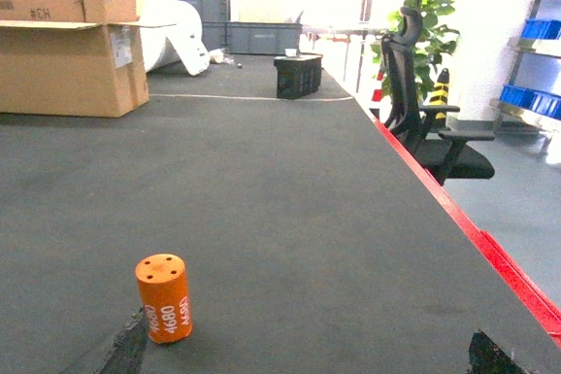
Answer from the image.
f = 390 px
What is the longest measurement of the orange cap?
~8.7cm
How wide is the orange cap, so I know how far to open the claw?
~4.3cm
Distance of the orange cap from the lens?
~34.8cm
